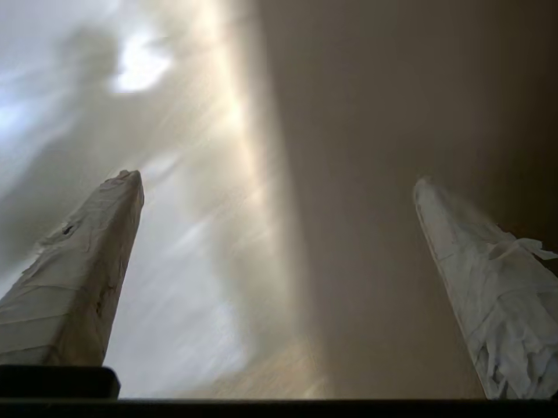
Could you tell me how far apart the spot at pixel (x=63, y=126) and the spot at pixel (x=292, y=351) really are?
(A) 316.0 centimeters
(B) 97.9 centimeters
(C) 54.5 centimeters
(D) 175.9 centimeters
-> C
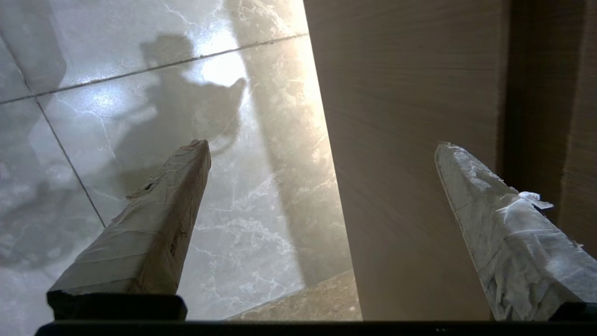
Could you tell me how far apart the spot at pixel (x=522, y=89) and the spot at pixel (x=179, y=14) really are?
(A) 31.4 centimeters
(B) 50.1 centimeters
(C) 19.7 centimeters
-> B
